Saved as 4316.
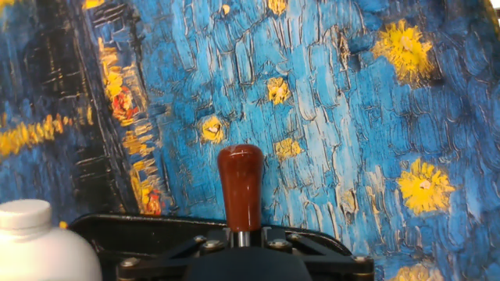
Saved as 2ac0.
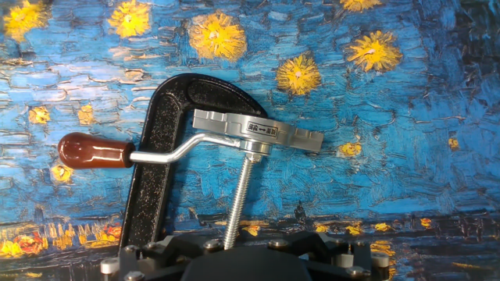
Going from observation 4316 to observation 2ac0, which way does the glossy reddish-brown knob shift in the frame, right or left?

left

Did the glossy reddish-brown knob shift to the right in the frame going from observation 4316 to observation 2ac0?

no

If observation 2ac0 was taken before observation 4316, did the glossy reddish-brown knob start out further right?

no

